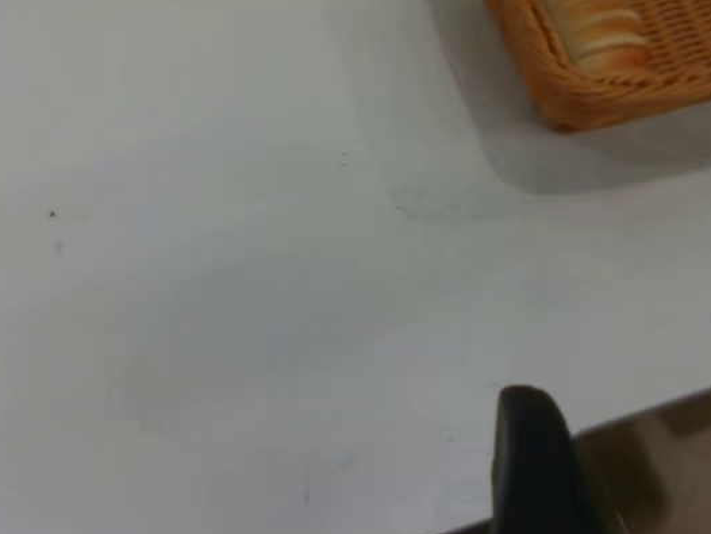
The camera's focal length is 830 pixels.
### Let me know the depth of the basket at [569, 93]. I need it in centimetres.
Looks like 40.2cm.

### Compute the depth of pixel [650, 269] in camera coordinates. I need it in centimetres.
The depth is 44.4cm.

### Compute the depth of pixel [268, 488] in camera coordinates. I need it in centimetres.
The depth is 39.5cm.

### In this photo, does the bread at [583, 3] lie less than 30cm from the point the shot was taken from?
No

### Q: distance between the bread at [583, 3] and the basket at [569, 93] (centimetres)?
Around 7.1cm, point to point.

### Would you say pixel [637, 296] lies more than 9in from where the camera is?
Yes

